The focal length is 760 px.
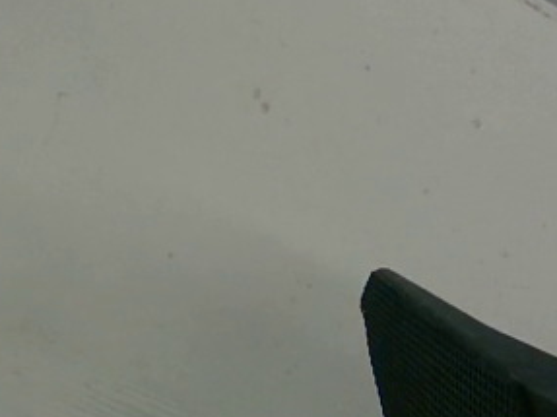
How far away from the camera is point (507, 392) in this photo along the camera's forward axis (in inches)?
3.67

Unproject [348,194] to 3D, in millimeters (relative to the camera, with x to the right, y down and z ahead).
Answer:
(47, -10, 538)

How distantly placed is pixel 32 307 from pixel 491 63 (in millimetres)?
421

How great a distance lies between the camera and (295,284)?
0.50m

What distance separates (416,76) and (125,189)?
25.7 cm

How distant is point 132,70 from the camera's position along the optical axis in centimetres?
49.7

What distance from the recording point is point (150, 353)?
17.29 inches

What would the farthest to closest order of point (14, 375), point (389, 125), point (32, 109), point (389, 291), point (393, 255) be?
point (389, 125) → point (393, 255) → point (32, 109) → point (14, 375) → point (389, 291)

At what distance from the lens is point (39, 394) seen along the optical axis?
0.40m

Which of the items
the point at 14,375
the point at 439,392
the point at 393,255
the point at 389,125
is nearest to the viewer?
the point at 439,392

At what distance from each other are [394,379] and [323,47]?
1.512 feet

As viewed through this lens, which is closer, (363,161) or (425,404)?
(425,404)

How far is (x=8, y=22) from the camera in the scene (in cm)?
47.0

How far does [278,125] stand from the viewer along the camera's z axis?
532 mm

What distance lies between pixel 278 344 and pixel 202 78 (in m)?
0.19

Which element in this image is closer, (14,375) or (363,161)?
(14,375)

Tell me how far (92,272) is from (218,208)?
0.10 metres

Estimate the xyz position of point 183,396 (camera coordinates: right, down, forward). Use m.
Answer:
(-0.056, 0.110, 0.440)

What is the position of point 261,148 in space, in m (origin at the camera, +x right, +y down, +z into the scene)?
(-0.013, -0.041, 0.519)

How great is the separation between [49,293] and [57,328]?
0.02 metres

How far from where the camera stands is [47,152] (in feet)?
1.48

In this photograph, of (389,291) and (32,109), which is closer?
(389,291)

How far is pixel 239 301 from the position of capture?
47.5 centimetres
